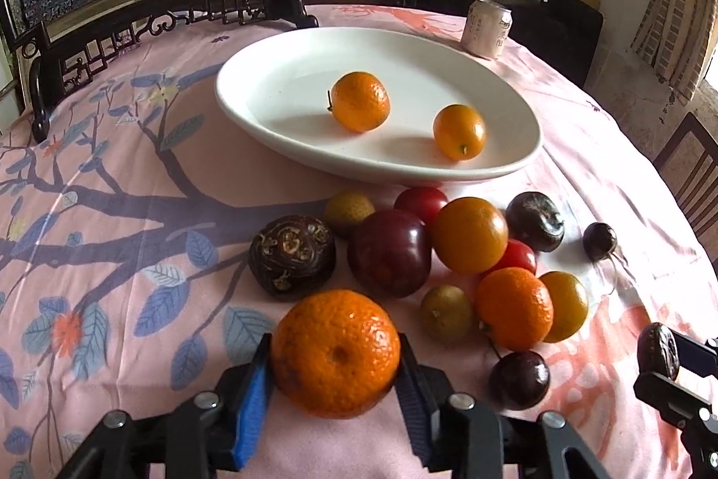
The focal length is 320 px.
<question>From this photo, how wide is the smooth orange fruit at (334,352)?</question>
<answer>~4.2 centimeters.</answer>
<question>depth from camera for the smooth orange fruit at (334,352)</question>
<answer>~9.5 centimeters.</answer>
